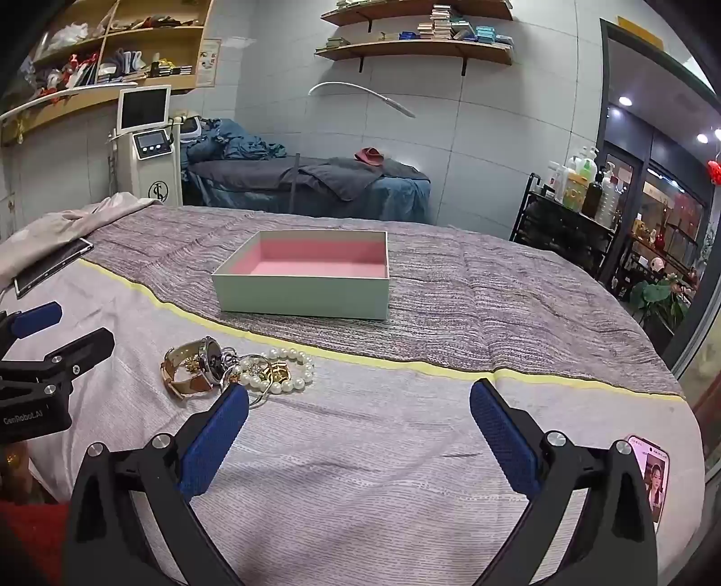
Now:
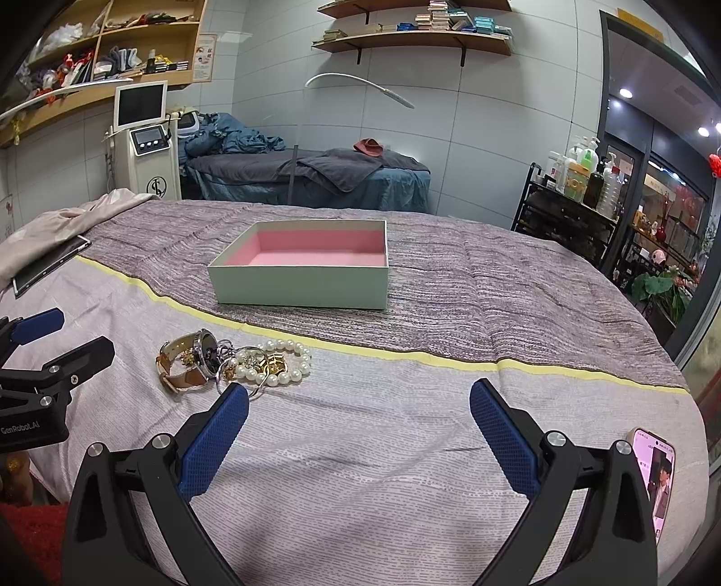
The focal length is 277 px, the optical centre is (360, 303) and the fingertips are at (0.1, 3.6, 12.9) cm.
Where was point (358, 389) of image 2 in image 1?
[359, 397]
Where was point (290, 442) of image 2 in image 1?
[294, 448]
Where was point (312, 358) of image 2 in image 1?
[315, 366]
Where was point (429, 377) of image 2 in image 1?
[428, 385]
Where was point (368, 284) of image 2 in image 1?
[369, 295]
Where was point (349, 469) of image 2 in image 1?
[351, 474]
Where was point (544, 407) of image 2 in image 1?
[539, 415]
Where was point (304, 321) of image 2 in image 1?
[306, 330]
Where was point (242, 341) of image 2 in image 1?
[245, 349]
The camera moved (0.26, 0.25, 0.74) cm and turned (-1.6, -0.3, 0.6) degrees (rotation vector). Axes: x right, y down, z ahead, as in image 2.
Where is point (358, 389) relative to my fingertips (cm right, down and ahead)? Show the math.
Match in image 1: (359, 397)
Lens distortion: small
With the camera's turn undone = (359, 397) rotated by (1.6, 0.3, -0.6) degrees = (361, 388)
Shift in x = 361 − 358 = 3 px, too small to triangulate
Estimated depth ≈ 20.0 cm
Right of the camera ≈ -0.1 cm
Down from the camera ≈ 6.4 cm
Offset = (right, down, depth) − fingertips = (-0.1, 6.4, 20.0) − (0.1, 3.6, 12.9) = (-0.2, 2.8, 7.1) cm
Would the fingertips close on that exact spot? no
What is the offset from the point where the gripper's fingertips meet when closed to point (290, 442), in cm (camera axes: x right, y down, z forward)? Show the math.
Match in image 1: (294, 448)
Lens distortion: too large to triangulate
Estimated depth ≈ 15.4 cm
Right of the camera ≈ -4.4 cm
Down from the camera ≈ 8.7 cm
Offset = (right, down, depth) − fingertips = (-4.4, 8.7, 15.4) − (0.1, 3.6, 12.9) = (-4.5, 5.1, 2.5) cm
Would the fingertips close on that exact spot? no
